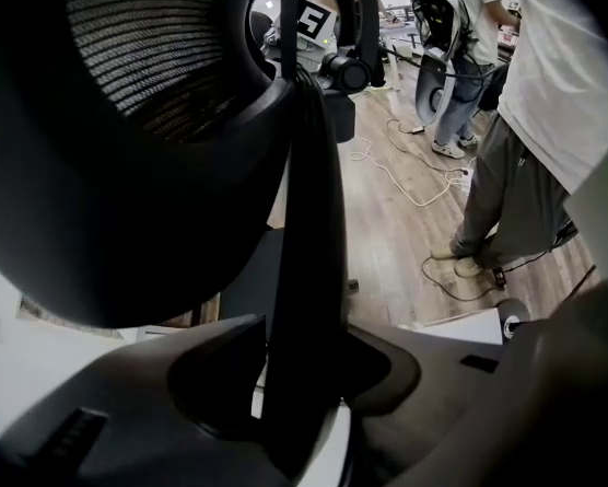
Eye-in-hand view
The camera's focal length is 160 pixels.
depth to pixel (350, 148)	1.5 meters
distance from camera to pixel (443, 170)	1.0 meters
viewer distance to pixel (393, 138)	1.3 meters
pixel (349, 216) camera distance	1.2 meters
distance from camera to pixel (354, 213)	1.2 meters
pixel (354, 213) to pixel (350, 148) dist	0.8 meters
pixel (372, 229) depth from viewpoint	1.1 meters
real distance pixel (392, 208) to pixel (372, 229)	0.2 meters
